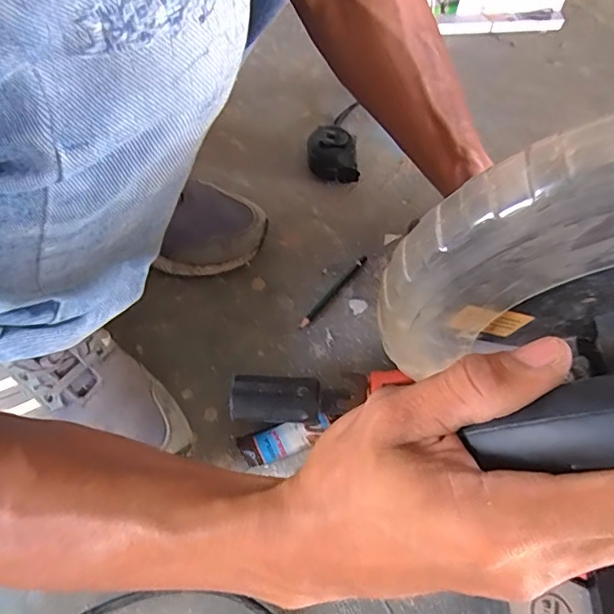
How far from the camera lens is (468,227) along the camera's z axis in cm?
22.6

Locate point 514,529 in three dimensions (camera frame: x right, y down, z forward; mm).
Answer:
(62, 66, 158)

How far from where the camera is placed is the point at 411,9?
1.197 feet

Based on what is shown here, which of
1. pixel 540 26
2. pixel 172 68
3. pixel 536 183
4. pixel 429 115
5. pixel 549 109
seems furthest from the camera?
pixel 540 26

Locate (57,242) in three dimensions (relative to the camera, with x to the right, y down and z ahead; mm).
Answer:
(-103, -27, 221)

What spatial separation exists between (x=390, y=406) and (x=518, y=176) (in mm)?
104

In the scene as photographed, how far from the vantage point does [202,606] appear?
1.375 feet

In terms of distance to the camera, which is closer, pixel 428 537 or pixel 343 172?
pixel 428 537

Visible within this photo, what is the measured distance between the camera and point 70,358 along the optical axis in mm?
429

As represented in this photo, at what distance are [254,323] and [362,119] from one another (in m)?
0.311

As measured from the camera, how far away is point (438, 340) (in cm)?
29.7

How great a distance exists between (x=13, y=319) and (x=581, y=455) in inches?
13.98

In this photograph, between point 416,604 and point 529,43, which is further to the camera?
point 529,43

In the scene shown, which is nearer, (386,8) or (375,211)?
(386,8)

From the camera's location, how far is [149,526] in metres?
0.224

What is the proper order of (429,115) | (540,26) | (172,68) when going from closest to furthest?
(172,68) → (429,115) → (540,26)

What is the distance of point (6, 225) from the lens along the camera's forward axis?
207 millimetres

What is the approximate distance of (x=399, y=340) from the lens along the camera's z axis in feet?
1.008

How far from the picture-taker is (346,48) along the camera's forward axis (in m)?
0.387

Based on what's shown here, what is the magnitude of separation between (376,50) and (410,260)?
7.87 inches

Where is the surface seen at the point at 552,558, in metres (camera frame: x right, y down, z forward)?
(0.079, 0.081, 0.172)

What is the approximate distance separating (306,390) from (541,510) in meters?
0.298

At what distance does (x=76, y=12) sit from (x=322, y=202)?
1.564 feet
